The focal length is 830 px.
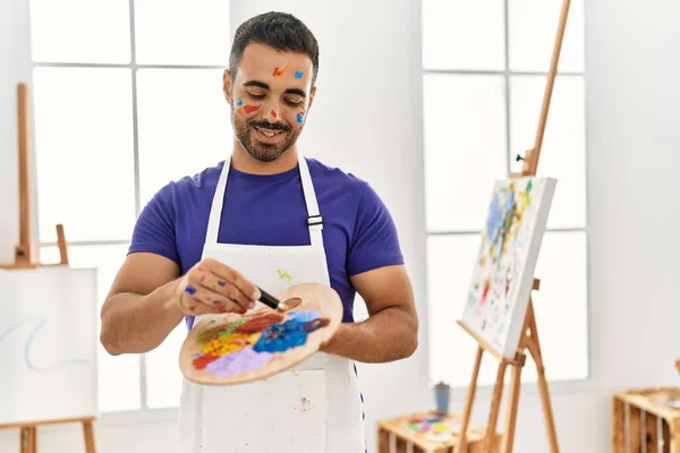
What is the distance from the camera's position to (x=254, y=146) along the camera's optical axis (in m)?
1.65

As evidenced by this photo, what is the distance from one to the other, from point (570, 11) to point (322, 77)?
1.18 metres

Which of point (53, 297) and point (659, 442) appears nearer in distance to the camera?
point (53, 297)

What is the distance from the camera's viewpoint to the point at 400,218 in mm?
3350

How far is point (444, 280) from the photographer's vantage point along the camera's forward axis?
3.48m

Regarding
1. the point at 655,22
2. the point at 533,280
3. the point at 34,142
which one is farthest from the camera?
the point at 655,22

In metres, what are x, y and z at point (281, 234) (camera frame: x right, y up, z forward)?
(-0.12, -0.02, 1.67)

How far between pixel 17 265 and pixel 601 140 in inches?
94.4

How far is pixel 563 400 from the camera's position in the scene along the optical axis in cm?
356

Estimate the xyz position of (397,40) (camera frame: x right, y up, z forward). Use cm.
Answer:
(23, 75, 332)

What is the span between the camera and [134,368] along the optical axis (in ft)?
10.3

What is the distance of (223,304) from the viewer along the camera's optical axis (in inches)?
53.5

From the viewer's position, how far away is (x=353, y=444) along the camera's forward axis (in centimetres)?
172

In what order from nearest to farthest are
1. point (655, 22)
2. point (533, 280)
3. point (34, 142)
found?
point (533, 280)
point (34, 142)
point (655, 22)

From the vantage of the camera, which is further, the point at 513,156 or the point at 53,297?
the point at 513,156

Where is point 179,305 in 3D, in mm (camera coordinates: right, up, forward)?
(-268, -132, 1389)

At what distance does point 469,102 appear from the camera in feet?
11.5

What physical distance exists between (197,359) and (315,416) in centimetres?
35

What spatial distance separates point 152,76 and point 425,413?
1714 mm

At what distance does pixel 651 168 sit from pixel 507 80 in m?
0.75

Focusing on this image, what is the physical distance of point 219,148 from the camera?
3.22 m

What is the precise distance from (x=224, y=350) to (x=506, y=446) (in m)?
1.41

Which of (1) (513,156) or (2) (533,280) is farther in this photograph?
(1) (513,156)
